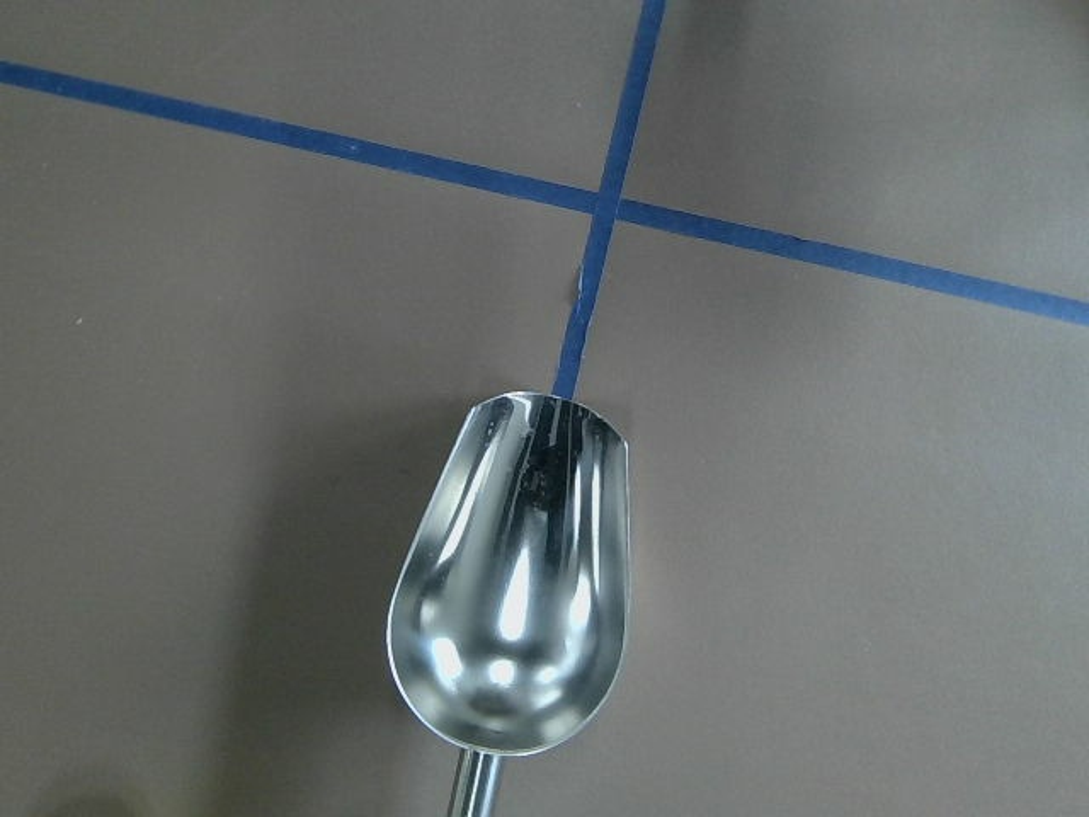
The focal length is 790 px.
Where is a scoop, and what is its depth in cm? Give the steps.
Position in the image: (507, 608)
Edges: (399, 579), (625, 636)
Apparent size = sqrt((625 - 399)**2 + (636 - 579)**2) = 233 px
Physical size ~ 9.8 cm
Depth = focal length * physical size / apparent size = 790 * 9.8 / 233 = 33.2 cm
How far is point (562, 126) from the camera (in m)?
0.359
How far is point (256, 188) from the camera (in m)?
0.361
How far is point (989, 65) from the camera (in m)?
0.356
